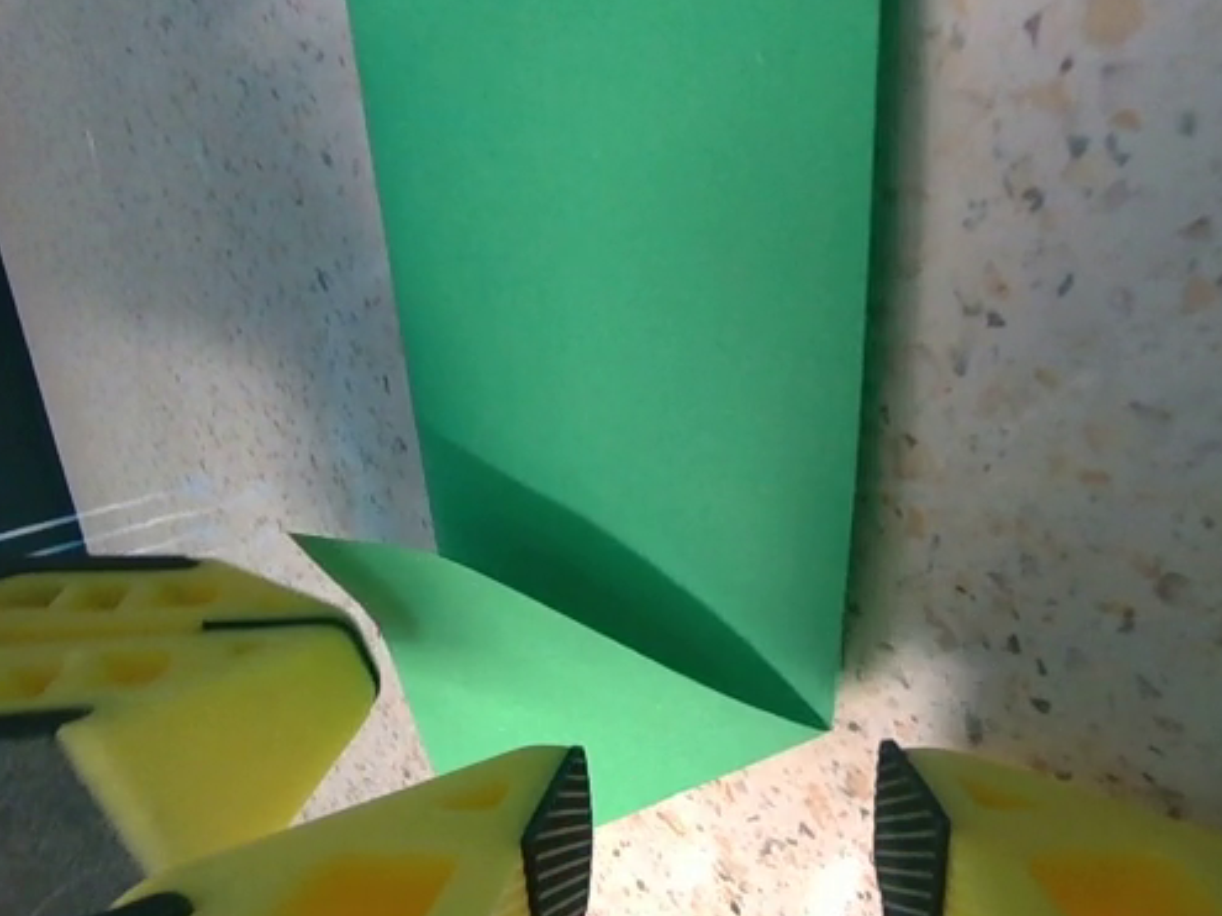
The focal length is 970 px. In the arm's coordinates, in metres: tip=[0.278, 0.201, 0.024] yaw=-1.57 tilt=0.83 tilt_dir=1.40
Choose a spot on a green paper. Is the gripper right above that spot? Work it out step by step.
Green paper: pixel (613, 28)
Where the gripper would land: (854, 717)
Error right in the image: about -0.033 m
Error up in the image: about 0.071 m
Image right, in the arm's axes = (cos(yaw), sin(yaw)) = (cos(-1.57), sin(-1.57)) = (0.001, -1.000)
Image up, in the arm's axes = (-sin(yaw), cos(yaw)) = (1.000, 0.001)
Move = error right * image right + error up * image up = -0.033 * (0.001, -1.000) + 0.071 * (1.000, 0.001) = (0.071, 0.033) m
New position = tip + move = (0.278, 0.201) + (0.071, 0.033) = (0.349, 0.234) m
Length of the move = sqrt(0.071^2 + 0.033^2) = 0.078 m
Lined up (within 0.02 m)? 0.078 >= 0.02, so no
